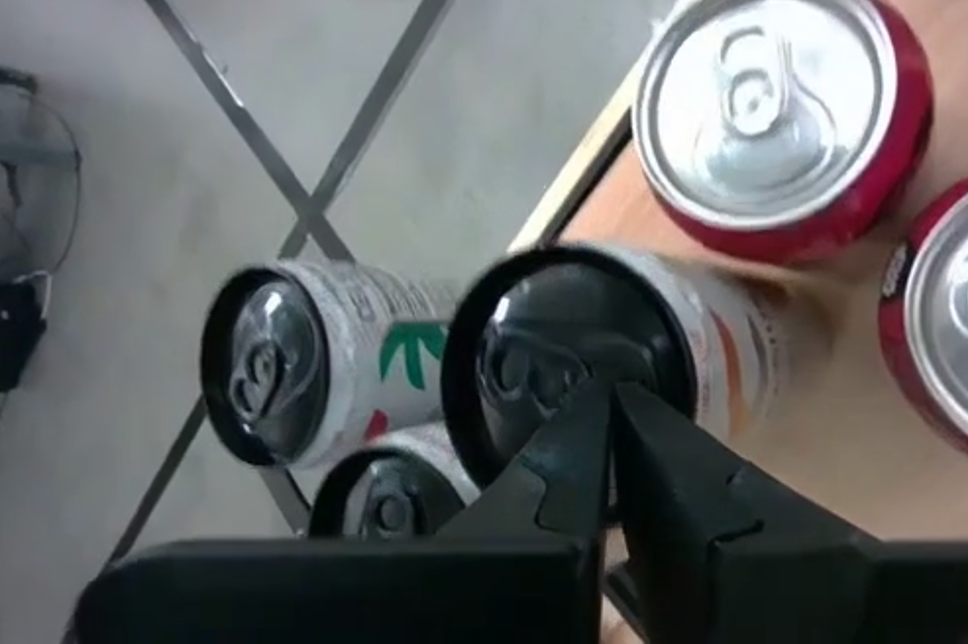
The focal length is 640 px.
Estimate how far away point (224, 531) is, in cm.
195.7
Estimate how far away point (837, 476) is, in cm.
23.4
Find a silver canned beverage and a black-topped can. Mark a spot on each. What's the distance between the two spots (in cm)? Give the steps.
Silver canned beverage: at (324, 330), depth ≈ 15.3 cm
Black-topped can: at (395, 489), depth ≈ 13.8 cm
Gap in the image plane ≈ 4.0 cm
Depth gap = 15.3 - 13.8 = 1.5 cm
Straight-line distance = √(gap in the image plane² + depth gap²) = √(4.0² + 1.5²) = 4.3 cm
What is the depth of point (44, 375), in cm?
261.5
